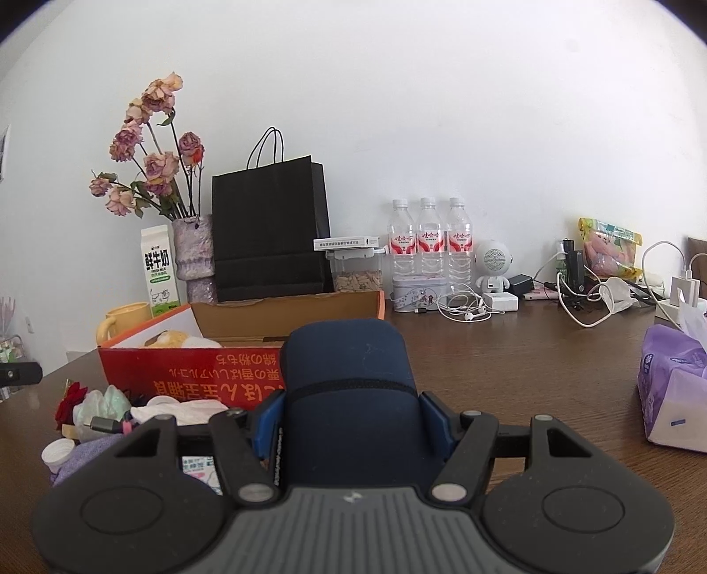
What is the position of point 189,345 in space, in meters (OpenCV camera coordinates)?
(-0.201, 0.033, 0.367)

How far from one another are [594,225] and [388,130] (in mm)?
549

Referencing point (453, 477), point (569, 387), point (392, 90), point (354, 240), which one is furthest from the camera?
point (392, 90)

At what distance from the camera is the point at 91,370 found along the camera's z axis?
0.424 m

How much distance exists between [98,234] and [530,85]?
137.9 centimetres

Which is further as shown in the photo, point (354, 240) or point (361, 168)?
point (361, 168)

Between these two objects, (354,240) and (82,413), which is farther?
(354,240)

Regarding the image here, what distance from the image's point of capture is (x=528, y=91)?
23.02 inches

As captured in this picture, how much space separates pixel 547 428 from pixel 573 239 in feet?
2.632

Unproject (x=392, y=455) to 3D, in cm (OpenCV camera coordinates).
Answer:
(1.2, 4.4, 9.9)

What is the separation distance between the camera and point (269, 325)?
1.678 ft

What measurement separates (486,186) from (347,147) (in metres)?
0.336

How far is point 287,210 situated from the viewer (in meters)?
0.642

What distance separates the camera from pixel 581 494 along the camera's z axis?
0.046m

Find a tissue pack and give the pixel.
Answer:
(674, 389)

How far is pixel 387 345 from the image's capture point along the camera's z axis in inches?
5.12

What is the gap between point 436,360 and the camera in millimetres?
398

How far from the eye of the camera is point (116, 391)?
0.234 metres
